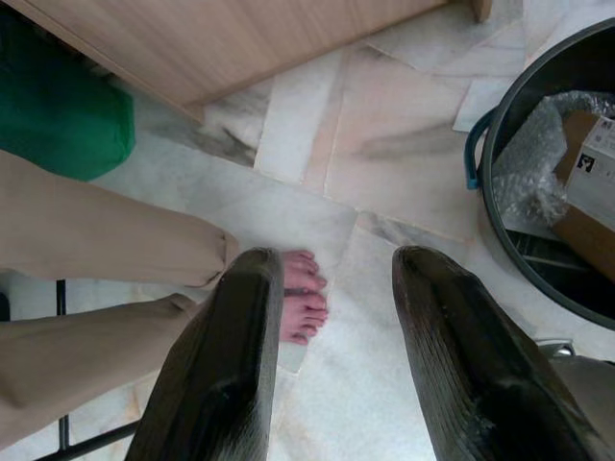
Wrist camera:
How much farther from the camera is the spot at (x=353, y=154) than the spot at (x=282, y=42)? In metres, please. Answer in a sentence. The extra depth of the spot at (x=353, y=154) over the spot at (x=282, y=42) is 0.096 meters.
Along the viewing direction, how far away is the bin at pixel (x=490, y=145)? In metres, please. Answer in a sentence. From the viewpoint of this photo, the bin at pixel (x=490, y=145) is 0.376 meters away.
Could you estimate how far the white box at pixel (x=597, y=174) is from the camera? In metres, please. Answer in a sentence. The white box at pixel (x=597, y=174) is at a depth of 0.393 meters.
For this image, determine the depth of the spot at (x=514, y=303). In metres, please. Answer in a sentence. The range from the camera to the spot at (x=514, y=303) is 0.591 meters.
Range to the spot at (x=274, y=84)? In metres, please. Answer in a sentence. The distance between the lens and the spot at (x=274, y=84) is 0.768 meters.
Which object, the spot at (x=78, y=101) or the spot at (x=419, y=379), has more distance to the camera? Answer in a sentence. In terms of distance to the camera, between the spot at (x=78, y=101) and the spot at (x=419, y=379) the larger belongs to the spot at (x=78, y=101).
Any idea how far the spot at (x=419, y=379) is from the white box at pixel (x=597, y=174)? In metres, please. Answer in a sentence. The distance of the spot at (x=419, y=379) from the white box at pixel (x=597, y=174) is about 0.415 meters.
